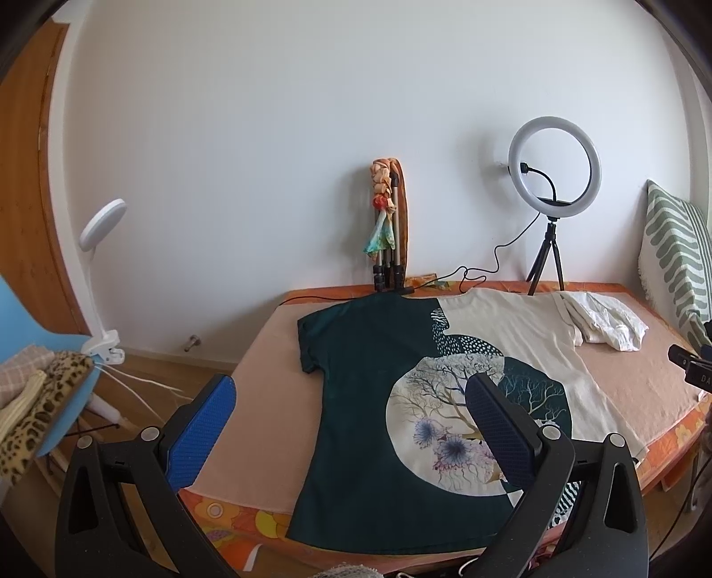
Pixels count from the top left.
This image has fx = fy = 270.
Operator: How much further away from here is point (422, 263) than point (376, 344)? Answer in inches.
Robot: 8.9
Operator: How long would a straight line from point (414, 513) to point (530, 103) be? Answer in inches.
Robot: 35.0
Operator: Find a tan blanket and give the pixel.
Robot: (263, 400)
